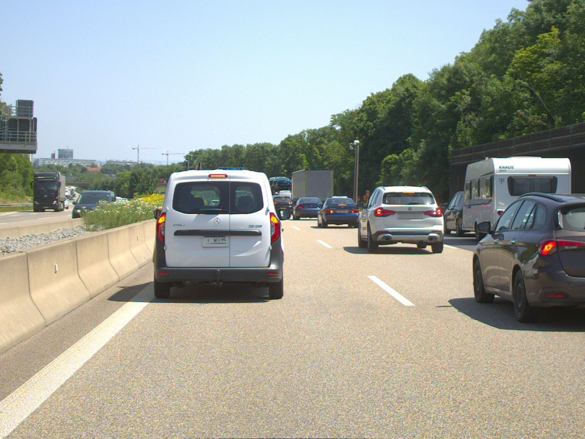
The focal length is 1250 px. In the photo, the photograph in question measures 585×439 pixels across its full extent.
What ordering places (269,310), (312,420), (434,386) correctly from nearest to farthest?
1. (312,420)
2. (434,386)
3. (269,310)

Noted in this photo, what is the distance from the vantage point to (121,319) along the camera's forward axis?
46.3ft

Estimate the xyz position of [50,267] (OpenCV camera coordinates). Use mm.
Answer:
(-2769, 551, 14296)

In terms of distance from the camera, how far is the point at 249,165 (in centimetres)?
1674

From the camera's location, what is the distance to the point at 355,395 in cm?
919

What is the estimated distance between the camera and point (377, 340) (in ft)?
40.5

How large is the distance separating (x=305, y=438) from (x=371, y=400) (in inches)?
58.7

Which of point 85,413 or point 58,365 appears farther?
point 58,365

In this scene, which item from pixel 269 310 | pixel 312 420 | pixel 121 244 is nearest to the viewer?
pixel 312 420

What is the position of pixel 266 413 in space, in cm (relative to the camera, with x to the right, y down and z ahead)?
(-17, 128, 833)

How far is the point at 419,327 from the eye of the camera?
44.2 feet

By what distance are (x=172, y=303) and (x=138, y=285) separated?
2.84 m

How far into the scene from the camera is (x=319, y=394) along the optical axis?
9.20m

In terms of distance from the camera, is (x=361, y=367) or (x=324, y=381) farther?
(x=361, y=367)

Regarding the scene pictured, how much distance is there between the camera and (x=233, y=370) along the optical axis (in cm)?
1016

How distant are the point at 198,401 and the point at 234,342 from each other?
132 inches

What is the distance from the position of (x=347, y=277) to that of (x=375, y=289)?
244 cm

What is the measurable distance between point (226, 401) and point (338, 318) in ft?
18.6

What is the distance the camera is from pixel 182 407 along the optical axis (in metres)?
8.44

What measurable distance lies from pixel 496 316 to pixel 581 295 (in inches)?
80.1

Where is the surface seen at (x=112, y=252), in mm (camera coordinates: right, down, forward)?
(-2826, 508, 19644)

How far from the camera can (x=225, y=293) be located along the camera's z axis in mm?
17684

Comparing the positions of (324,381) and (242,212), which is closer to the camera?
(324,381)
